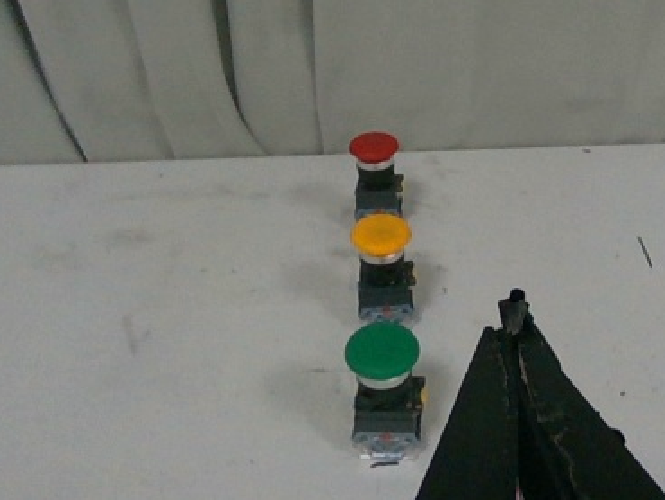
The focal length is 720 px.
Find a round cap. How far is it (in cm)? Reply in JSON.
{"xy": [380, 349], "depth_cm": 36.8}
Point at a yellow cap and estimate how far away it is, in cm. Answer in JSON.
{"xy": [380, 234], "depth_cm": 45.6}
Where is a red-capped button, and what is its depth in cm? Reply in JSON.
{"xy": [372, 148], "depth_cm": 54.9}
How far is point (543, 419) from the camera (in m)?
0.077
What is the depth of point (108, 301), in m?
0.525
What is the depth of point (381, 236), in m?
0.454
